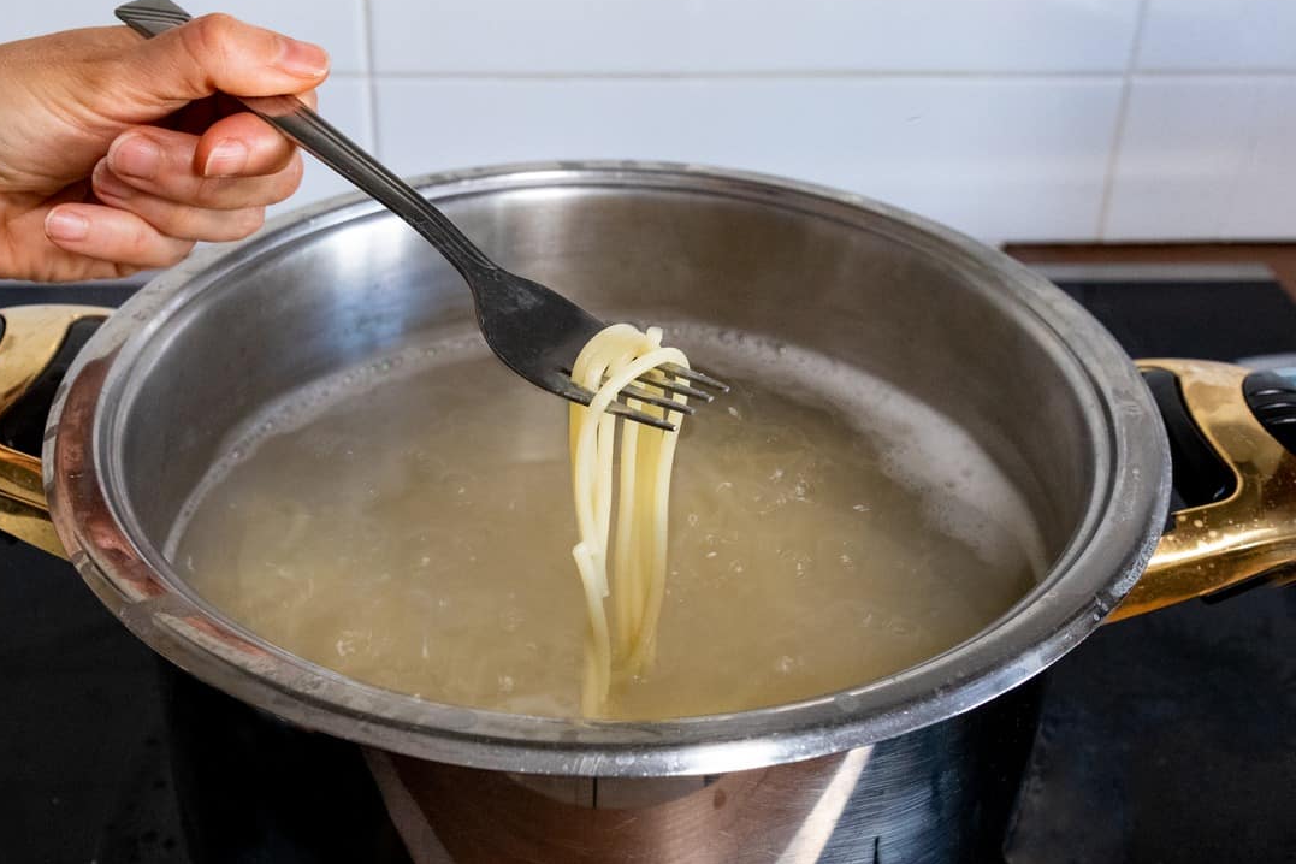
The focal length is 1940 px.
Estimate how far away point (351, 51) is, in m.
0.665
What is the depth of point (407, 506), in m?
0.521
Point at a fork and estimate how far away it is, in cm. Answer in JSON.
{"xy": [495, 290], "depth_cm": 46.3}
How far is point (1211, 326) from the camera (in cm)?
67.7
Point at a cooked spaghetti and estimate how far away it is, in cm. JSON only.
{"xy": [633, 506], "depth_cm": 48.6}
